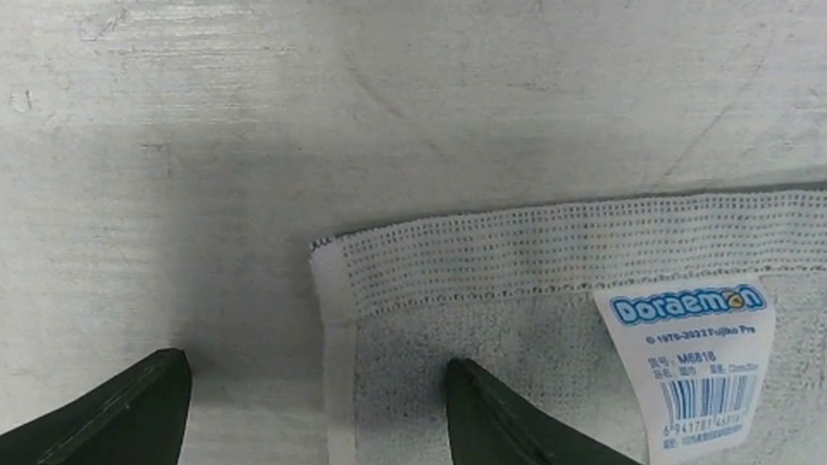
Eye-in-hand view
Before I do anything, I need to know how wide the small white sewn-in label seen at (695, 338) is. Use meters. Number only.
0.033
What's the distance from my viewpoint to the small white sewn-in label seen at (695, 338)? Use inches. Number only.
5.6
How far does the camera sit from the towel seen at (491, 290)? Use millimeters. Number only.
143
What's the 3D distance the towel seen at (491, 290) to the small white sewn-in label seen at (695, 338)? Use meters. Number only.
0.044
